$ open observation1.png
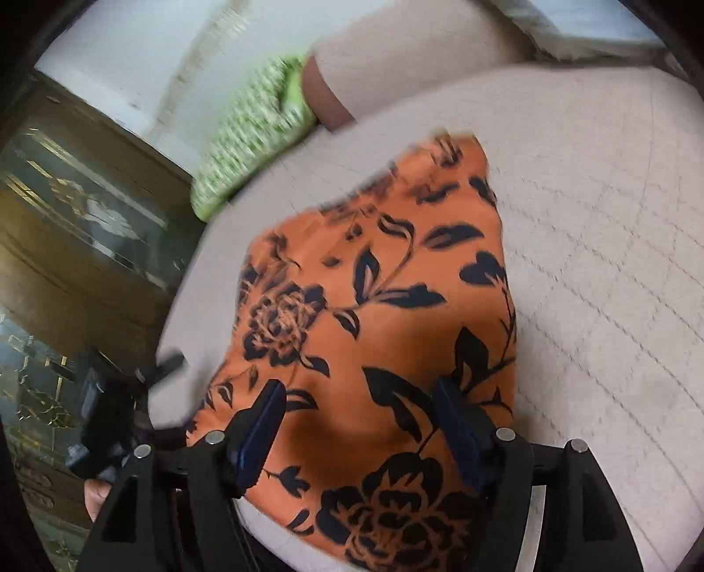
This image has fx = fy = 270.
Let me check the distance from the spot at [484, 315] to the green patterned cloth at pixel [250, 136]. Measured point to point, the spot at [484, 315] and the green patterned cloth at pixel [250, 136] are 67.7 centimeters apart.
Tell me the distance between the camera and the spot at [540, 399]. From the viewpoint of this photo, the spot at [540, 399] is 10.6 centimeters away.
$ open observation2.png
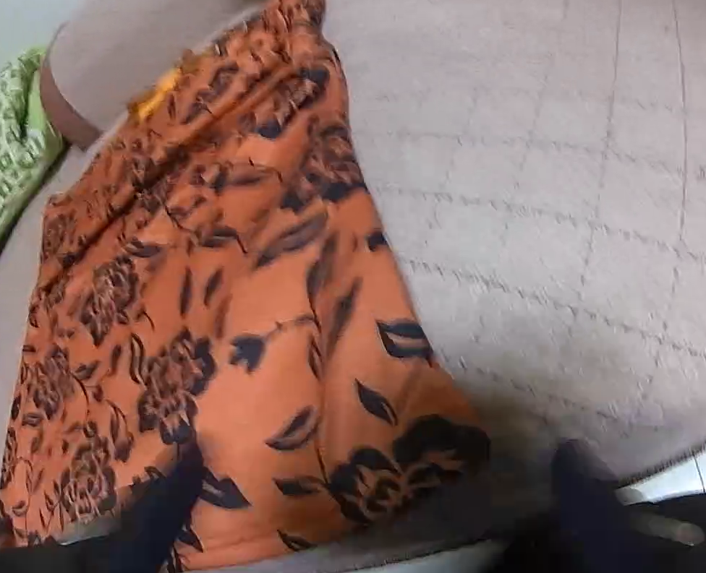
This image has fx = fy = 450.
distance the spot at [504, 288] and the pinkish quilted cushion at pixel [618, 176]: The direct distance between the spot at [504, 288] and the pinkish quilted cushion at pixel [618, 176] works out to 6.7 centimeters.
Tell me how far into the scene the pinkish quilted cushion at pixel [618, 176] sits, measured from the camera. Seen from the camera, the pinkish quilted cushion at pixel [618, 176] lies at a depth of 15.1 centimeters.
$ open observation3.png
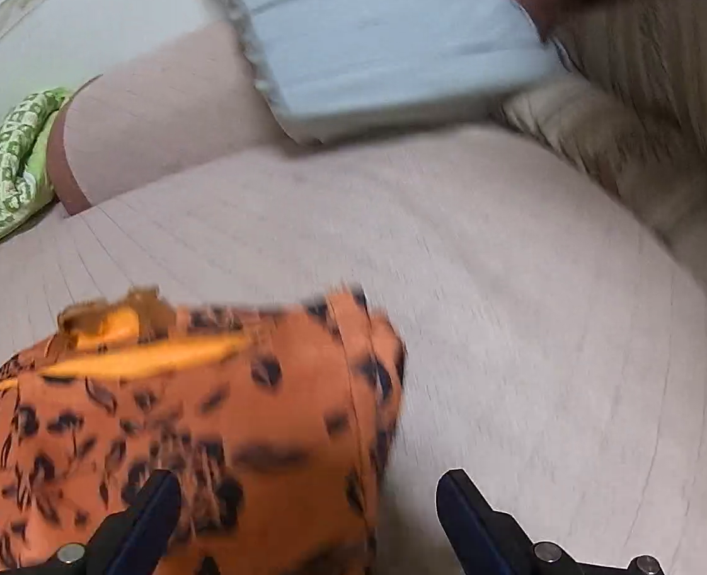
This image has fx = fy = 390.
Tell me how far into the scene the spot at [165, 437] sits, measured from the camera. The distance between the lens and the spot at [165, 437] is 17.9 centimeters.
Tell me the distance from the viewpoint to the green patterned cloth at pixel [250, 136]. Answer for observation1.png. Along the camera's viewing axis, the green patterned cloth at pixel [250, 136] is 53.7 centimeters out.
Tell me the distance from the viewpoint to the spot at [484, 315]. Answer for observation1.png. The z-distance from the camera to the spot at [484, 315] is 10.5 centimeters.
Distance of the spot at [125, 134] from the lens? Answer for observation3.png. The spot at [125, 134] sits 51.0 centimeters from the camera.
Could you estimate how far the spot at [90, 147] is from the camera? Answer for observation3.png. The distance between the lens and the spot at [90, 147] is 51.7 centimeters.
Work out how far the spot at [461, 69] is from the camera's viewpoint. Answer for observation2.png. Judging by eye, the spot at [461, 69] is 22.5 centimeters from the camera.
